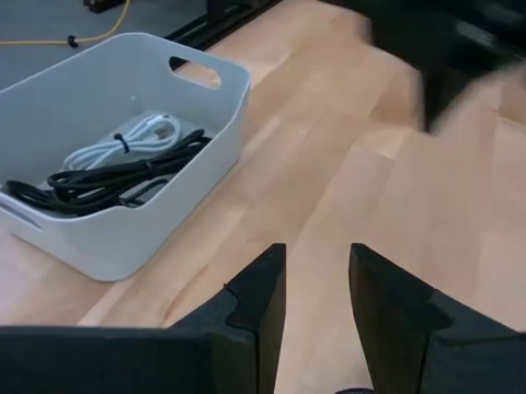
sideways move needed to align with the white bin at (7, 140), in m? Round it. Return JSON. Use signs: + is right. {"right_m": -0.23}
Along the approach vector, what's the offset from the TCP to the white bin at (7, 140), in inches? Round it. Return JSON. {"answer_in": 7}
